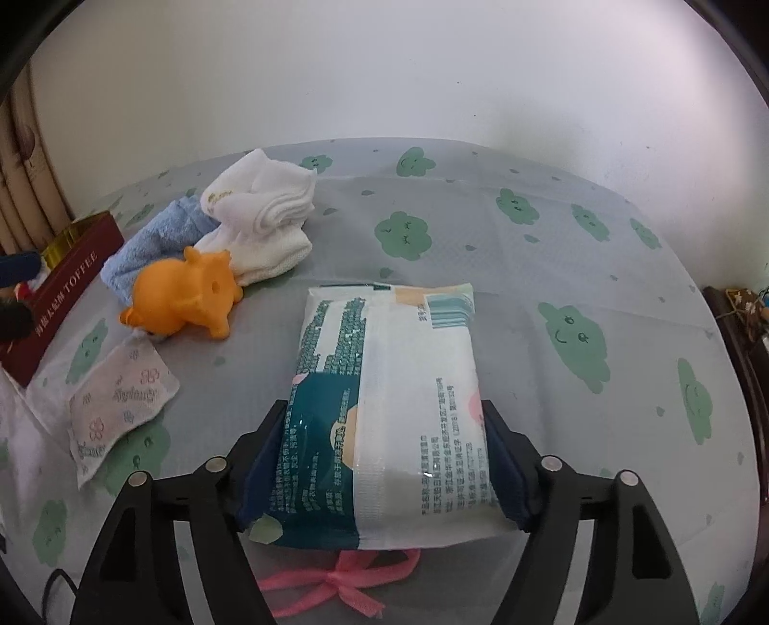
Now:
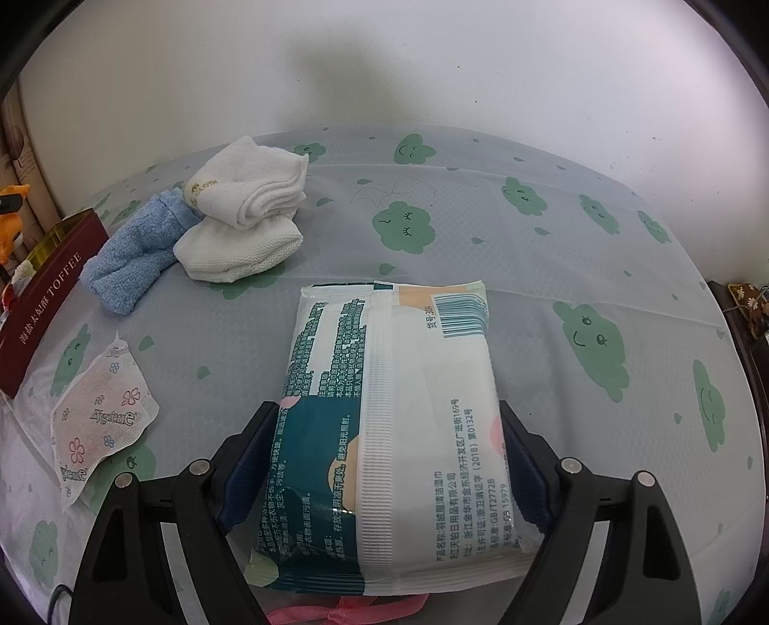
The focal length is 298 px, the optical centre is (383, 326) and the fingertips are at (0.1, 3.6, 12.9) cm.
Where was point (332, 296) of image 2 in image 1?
[337, 295]
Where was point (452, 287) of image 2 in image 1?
[443, 288]
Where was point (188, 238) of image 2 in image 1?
[205, 242]
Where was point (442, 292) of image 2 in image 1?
[433, 292]
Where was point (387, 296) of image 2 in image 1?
[385, 296]
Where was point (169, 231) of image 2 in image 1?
[187, 236]
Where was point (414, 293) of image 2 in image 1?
[408, 293]
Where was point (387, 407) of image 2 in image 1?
[382, 383]
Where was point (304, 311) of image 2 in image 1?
[312, 306]
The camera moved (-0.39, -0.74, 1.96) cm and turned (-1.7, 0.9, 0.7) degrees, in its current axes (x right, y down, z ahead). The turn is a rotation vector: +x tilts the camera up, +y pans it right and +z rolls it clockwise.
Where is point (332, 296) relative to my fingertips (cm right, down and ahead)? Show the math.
Match in image 1: (337, 295)
Lens distortion: small
With the camera's turn undone = (337, 295) rotated by (1.7, -0.9, -0.7) degrees = (332, 287)
Disparity in y = 287 - 296 = -9 px, too small to triangulate
Estimated depth: about 14.3 cm
Right of the camera = (x - centre x) * depth / focal length = (332 - 383) * 14.3 / 298 = -2.4 cm
Down from the camera = (y - centre y) * depth / focal length = (296 - 326) * 14.3 / 298 = -1.4 cm
From the fingertips = (right, down, depth) - fingertips = (-2.4, -1.4, 14.3) - (0.1, 3.6, 12.9) = (-2.5, -5.0, 1.4) cm
Would the fingertips close on that exact spot? no
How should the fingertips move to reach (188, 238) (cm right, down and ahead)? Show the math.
Match in image 1: (205, 242)
Lens distortion: too large to triangulate
Estimated depth: about 16.8 cm
Right of the camera: about -13.6 cm
Down from the camera: about -6.2 cm
From the fingertips = (right, down, depth) - fingertips = (-13.6, -6.2, 16.8) - (0.1, 3.6, 12.9) = (-13.7, -9.8, 3.9) cm
Would the fingertips close on that exact spot? no
